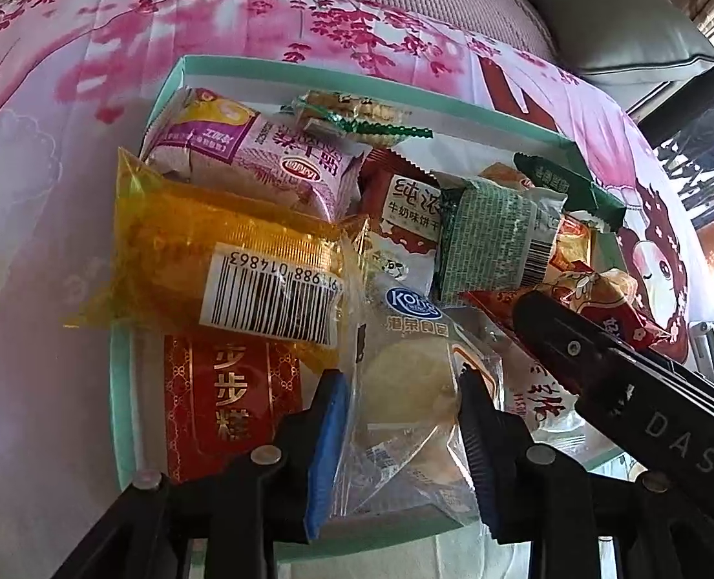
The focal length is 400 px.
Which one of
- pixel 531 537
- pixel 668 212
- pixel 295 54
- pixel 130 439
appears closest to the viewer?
pixel 531 537

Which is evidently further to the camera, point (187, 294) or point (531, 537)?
point (187, 294)

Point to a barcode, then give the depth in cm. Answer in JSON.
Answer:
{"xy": [231, 257], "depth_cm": 10.5}

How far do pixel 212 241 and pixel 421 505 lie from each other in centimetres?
13.9

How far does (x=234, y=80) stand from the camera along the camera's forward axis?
187 mm

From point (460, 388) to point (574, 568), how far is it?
64 mm

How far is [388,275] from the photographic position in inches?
5.09

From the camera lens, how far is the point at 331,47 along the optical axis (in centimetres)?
24.2

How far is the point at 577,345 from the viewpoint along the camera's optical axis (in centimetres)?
10.9

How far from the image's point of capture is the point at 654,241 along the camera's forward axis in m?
0.301

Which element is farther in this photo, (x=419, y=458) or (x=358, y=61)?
(x=358, y=61)

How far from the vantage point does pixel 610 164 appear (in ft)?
1.058

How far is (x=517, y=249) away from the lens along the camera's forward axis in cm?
16.5

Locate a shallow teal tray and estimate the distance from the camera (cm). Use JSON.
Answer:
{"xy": [119, 392], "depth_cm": 11.4}

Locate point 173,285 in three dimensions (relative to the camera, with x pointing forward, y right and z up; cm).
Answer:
(9.9, -5.0, 0.1)

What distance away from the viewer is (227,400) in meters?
0.138

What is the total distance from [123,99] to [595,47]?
0.529 m

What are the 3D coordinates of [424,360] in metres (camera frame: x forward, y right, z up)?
(0.109, 0.019, -0.020)

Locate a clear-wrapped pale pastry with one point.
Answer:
(407,385)

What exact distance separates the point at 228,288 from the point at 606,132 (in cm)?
42.8
